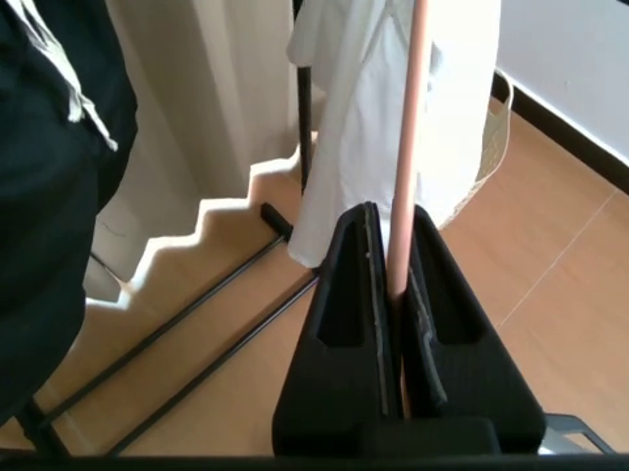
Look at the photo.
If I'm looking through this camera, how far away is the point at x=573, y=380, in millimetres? Maybe 1050 mm.
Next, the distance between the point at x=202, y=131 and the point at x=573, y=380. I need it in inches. About 45.0 in apart.
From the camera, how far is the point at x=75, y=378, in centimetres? Looks like 113.7 cm.
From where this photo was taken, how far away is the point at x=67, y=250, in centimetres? Around 43.3 cm.
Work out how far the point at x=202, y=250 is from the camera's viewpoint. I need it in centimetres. Depth: 131.4 cm.
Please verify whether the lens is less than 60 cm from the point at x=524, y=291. No.
